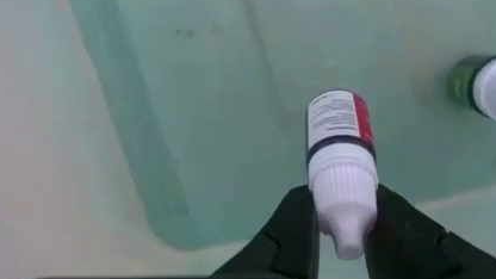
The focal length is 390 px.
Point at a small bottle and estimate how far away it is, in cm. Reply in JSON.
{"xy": [343, 181], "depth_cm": 8.8}
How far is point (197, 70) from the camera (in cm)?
13.7
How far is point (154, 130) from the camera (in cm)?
14.2
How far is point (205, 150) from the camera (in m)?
0.14
